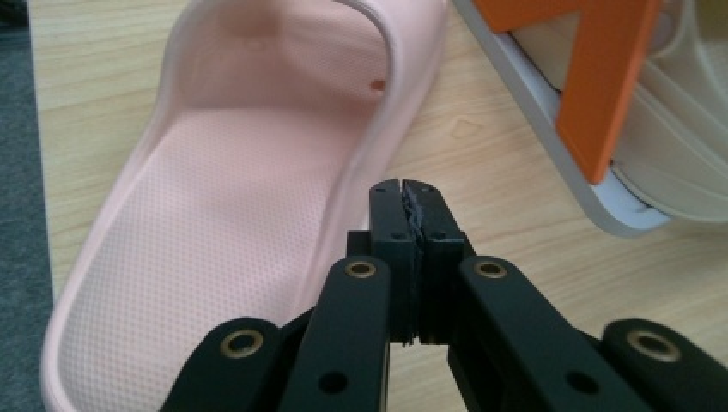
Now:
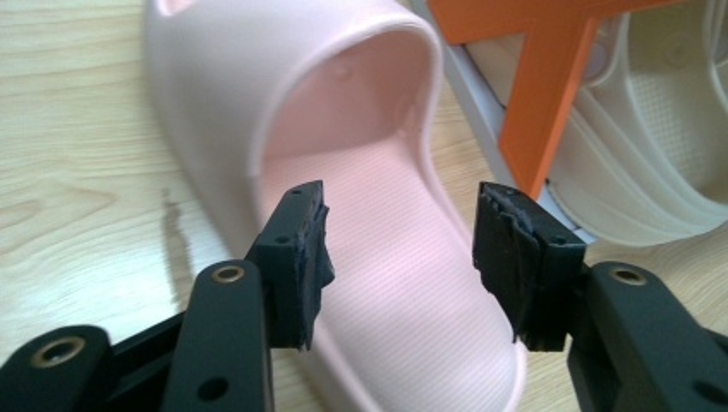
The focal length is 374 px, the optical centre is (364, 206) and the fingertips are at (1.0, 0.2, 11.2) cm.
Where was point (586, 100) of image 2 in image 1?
[651, 73]
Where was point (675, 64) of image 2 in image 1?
out of view
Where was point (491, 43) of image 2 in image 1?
[541, 27]
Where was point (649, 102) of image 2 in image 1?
[723, 68]
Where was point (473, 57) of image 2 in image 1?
[520, 43]
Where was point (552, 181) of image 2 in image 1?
[616, 161]
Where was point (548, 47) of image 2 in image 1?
[608, 22]
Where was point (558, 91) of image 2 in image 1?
[622, 67]
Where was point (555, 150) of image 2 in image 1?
[621, 128]
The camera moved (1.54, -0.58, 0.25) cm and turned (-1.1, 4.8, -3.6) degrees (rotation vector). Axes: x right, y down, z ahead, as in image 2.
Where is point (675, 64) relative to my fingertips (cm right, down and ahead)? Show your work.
Match in image 1: out of view, so can't triangulate
Estimated depth ≈ 20.2 cm
Right of the camera ≈ 17.0 cm
Down from the camera ≈ -7.8 cm
From the fingertips = (right, down, depth) - fingertips = (17.0, -7.8, 20.2) - (1.0, 0.2, 11.2) = (16.0, -8.0, 9.0) cm
Between the fingers? no
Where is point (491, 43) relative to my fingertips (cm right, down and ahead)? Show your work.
Match in image 1: (541, 27)
Lens distortion: small
Corrected for the turn = (541, 27) rotated by (1.1, -4.8, 3.6) degrees = (516, 35)
Shift in x = 516 - 491 = 25 px
Pixels from centre = 516 - 364 = 152 px
Depth = (focal length × move right - pixels from centre × move ahead) / shift = (374 × 1.54 - 152 × 0.25) / 25 = (575.96 - 38) / 25 = 537.96 / 25 = 21.5 cm
Right of the camera = (x - centre x) × depth / focal length = (491 - 364) × 21.5 / 374 = 7.3 cm
Down from the camera = (y - centre y) × depth / focal length = (43 - 206) × 21.5 / 374 = -9.4 cm
From the fingertips = (right, down, depth) - fingertips = (7.3, -9.4, 21.5) - (1.0, 0.2, 11.2) = (6.3, -9.6, 10.3) cm
Between the fingers? no
